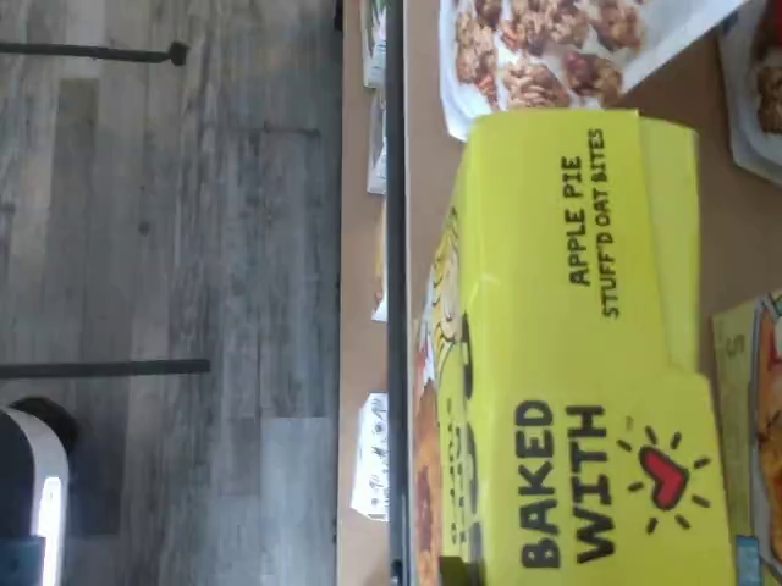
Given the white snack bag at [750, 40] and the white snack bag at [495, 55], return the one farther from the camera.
The white snack bag at [750, 40]

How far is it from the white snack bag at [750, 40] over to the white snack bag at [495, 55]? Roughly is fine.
~13 centimetres

